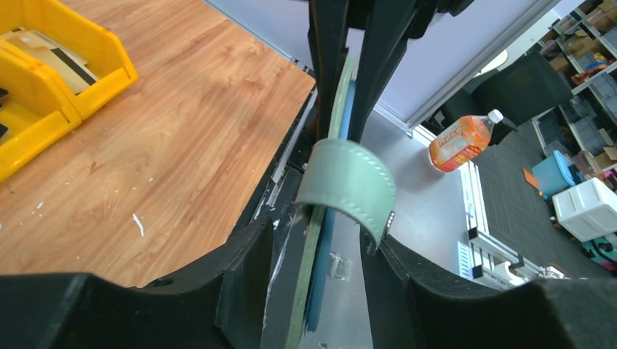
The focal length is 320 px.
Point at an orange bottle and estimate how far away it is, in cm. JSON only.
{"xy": [457, 143], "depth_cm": 81.1}
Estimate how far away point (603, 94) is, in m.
3.871
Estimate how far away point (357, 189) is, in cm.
8.3
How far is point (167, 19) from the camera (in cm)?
64.4
